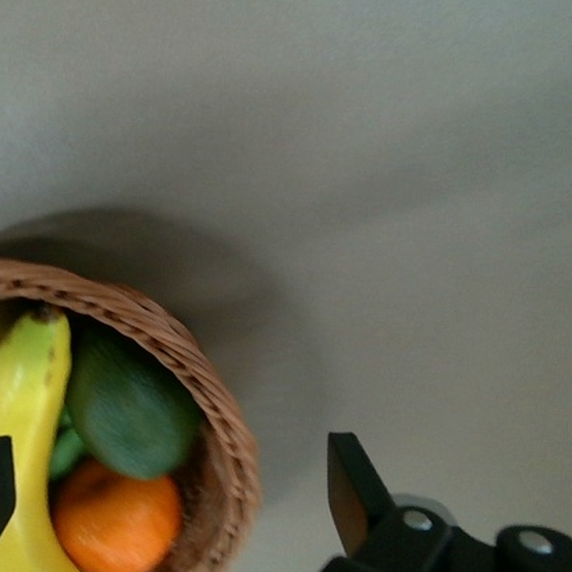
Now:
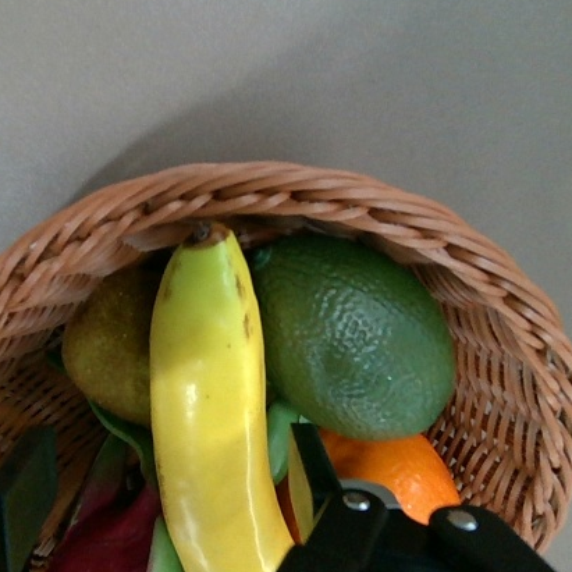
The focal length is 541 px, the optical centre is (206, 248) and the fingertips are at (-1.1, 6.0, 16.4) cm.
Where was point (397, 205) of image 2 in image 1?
[168, 343]
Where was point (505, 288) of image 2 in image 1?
[221, 415]
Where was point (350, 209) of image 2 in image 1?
[141, 334]
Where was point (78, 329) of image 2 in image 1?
out of view
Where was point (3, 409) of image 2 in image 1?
out of view
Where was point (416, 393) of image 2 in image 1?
[152, 456]
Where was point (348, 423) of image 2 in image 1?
[106, 458]
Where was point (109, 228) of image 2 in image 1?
out of view
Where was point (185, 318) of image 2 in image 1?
[12, 362]
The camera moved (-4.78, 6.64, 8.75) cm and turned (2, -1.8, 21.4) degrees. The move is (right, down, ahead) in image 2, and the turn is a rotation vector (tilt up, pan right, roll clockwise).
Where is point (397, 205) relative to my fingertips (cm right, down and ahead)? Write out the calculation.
In image 1: (168, 343)
Lens distortion: small
Without the rotation = (168, 343) rotated by (-2, 1.8, -21.4) degrees = (225, 366)
Parallax in x = 225 - 397 = -172 px
Pixels from centre = 225 - 206 = 19 px
Depth = (focal length * move right - pixels from centre * move ahead) / parallax = (541 * (-4.78) - 19 * 8.75) / (-172) = (-2585.98 - 166.25) / (-172) = -2752.23 / (-172) = 16.0 cm
Right of the camera = (x - centre x) * depth / focal length = (397 - 206) * 16.0 / 541 = 5.6 cm
Down from the camera = (y - centre y) * depth / focal length = (205 - 248) * 16.0 / 541 = -1.3 cm
From the fingertips = (right, down, depth) - fingertips = (5.6, -1.3, 16.0) - (-1.1, 6.0, 16.4) = (6.7, -7.3, -0.4) cm
If I closed now, would that point be between the fingertips? no
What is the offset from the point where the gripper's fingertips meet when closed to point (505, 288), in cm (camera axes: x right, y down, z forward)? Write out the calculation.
In image 1: (221, 415)
Lens distortion: small
Without the rotation = (221, 415) rotated by (-2, 1.8, -21.4) degrees = (302, 416)
Parallax in x = 302 - 505 = -203 px
Pixels from centre = 302 - 206 = 96 px
Depth = (focal length * move right - pixels from centre * move ahead) / parallax = (541 * (-4.78) - 96 * 8.75) / (-203) = (-2585.98 - 840) / (-203) = -3425.98 / (-203) = 16.9 cm
Right of the camera: about 9.5 cm
Down from the camera: about 1.3 cm
From the fingertips = (right, down, depth) - fingertips = (9.5, 1.3, 16.9) - (-1.1, 6.0, 16.4) = (10.6, -4.7, 0.5) cm
If I closed now, would that point be between the fingertips? no
